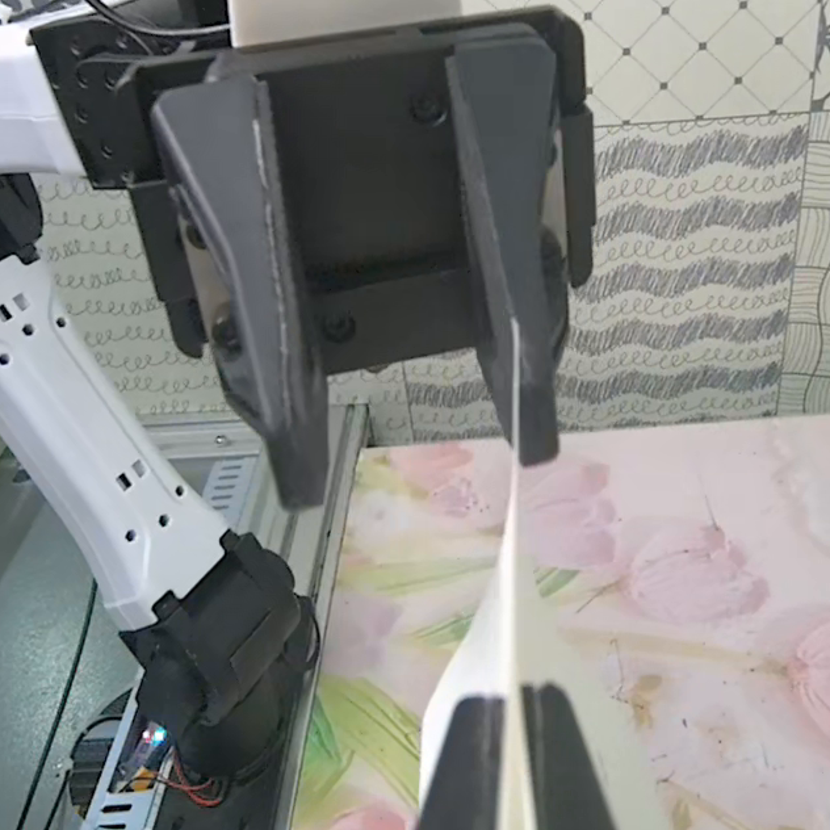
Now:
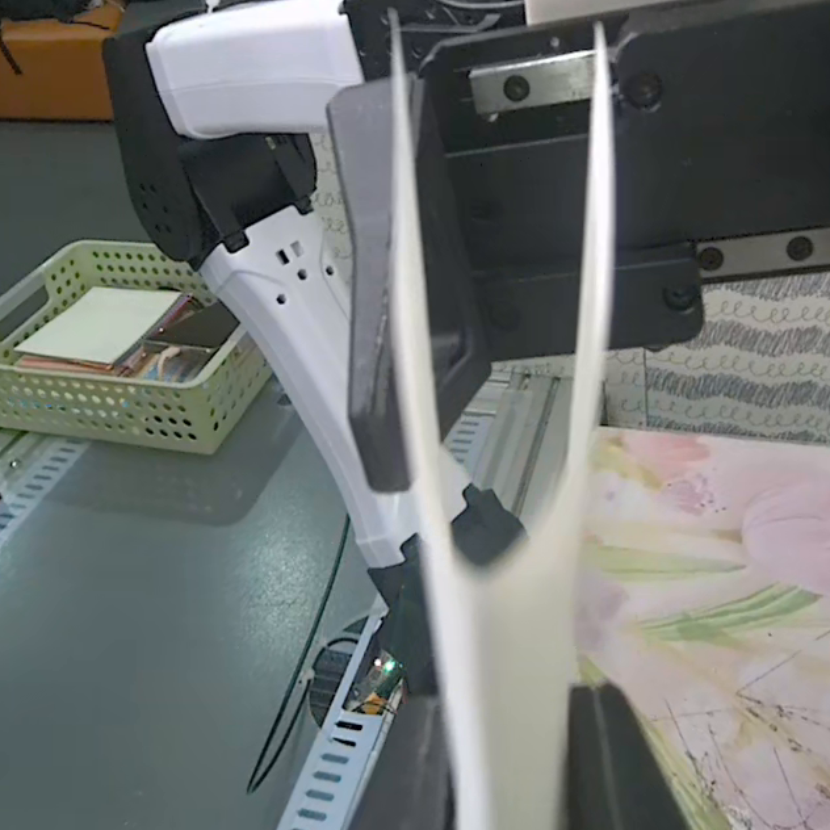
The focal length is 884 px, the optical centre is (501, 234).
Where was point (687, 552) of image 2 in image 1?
[455, 555]
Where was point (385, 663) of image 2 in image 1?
[153, 734]
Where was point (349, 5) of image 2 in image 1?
[37, 36]
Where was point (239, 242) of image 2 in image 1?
out of view
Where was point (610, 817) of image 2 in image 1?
on the gripper
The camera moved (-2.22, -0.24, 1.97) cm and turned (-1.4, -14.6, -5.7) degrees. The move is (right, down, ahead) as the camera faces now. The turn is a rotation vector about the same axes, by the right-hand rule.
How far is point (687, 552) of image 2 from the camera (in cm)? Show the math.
Match in image 1: (455, 555)
Lens distortion: small, but non-square pixels can throw off triangulation
Depth by eye: about 66.7 cm
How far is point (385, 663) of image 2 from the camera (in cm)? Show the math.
Match in image 1: (153, 734)
Lens distortion: small, but non-square pixels can throw off triangulation
Depth by eye: about 61.2 cm
